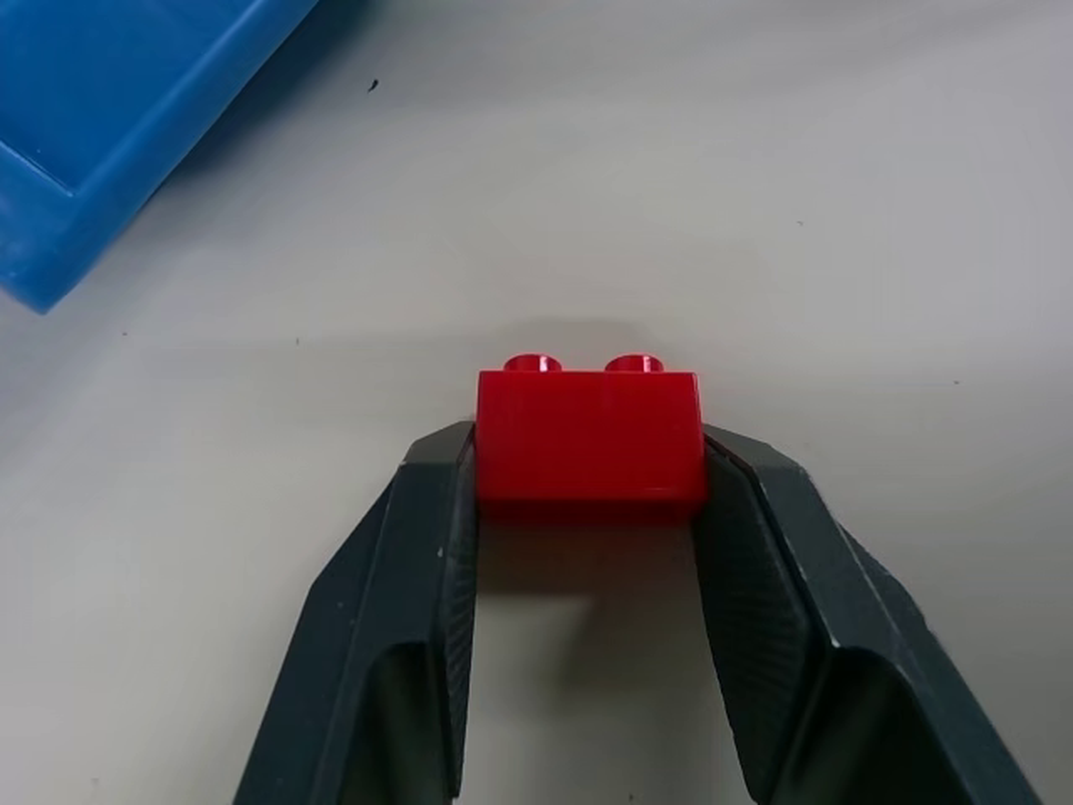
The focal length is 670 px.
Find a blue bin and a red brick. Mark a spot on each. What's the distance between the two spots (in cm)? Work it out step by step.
Blue bin: at (116, 119), depth ≈ 9.5 cm
Red brick: at (590, 435), depth ≈ 9.3 cm
Offset across the image ≈ 8.2 cm
Depth offset = 9.5 − 9.3 = 0.2 cm
Straight-line distance = √(offset across the image² + depth offset²) = √(8.2² + 0.2²) = 8.2 cm
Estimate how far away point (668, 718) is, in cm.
8.5
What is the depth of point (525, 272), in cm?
11.6
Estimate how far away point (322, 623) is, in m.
0.063
